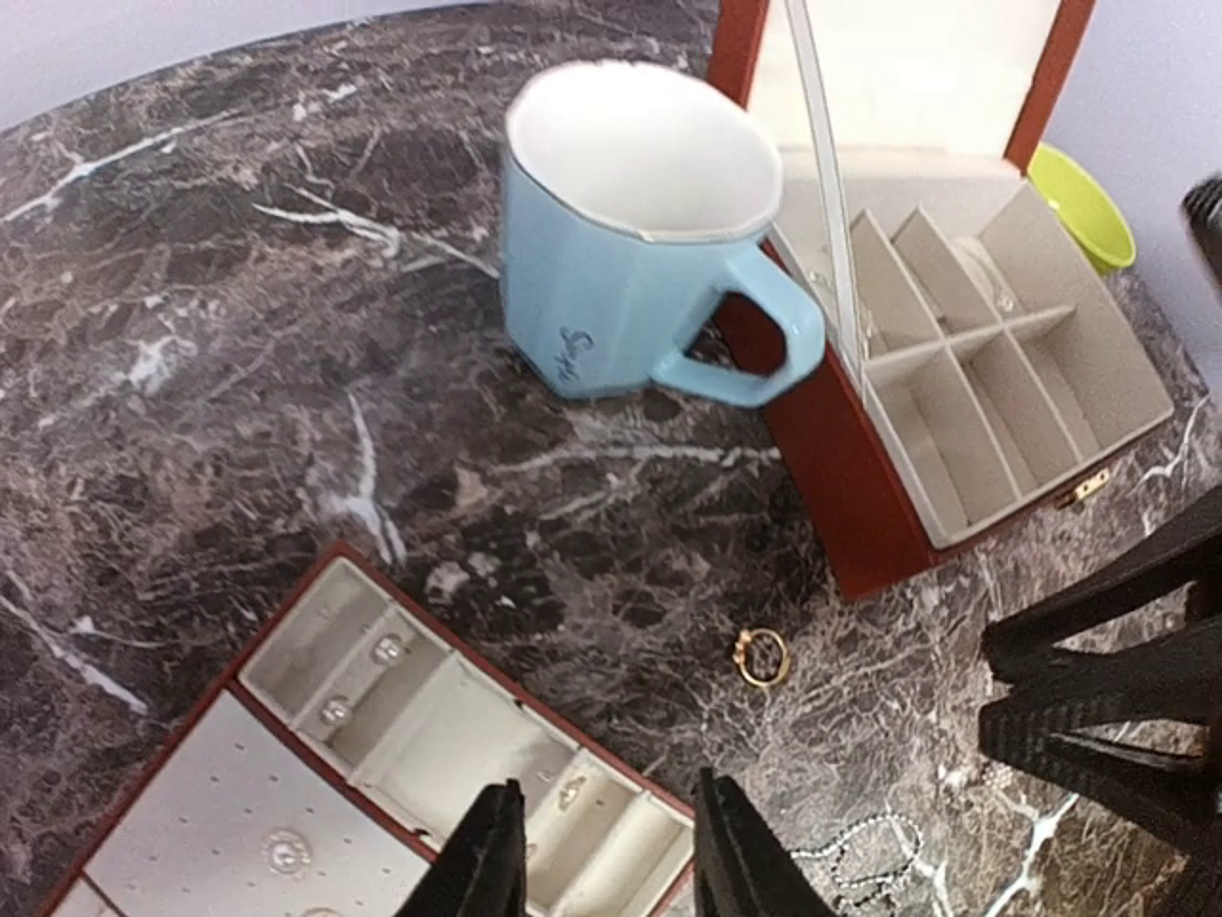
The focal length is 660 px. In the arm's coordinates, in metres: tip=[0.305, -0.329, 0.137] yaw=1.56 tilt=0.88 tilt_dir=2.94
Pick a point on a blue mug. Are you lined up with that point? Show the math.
Blue mug: pixel (642, 182)
Going straight down, the gripper lands at: (533, 778)
Error right in the image ≈ 0.023 m
Error up in the image ≈ 0.179 m
Image right, in the arm's axes = (cos(yaw), sin(yaw)) = (cos(1.56), sin(1.56)) = (0.011, 1.000)
Image up, in the arm's axes = (-sin(yaw), cos(yaw)) = (-1.000, 0.011)
Move = error right × image right + error up × image up = 0.023 × (0.011, 1.000) + 0.179 × (-1.000, 0.011) = (-0.179, 0.025) m
Target = tip + move = (0.305, -0.329) + (-0.179, 0.025) = (0.126, -0.304) m
Distance to move = √((-0.179)² + 0.025²) = 0.181 m
Lined up (within 0.02 m)? 0.181 ≥ 0.02, so no
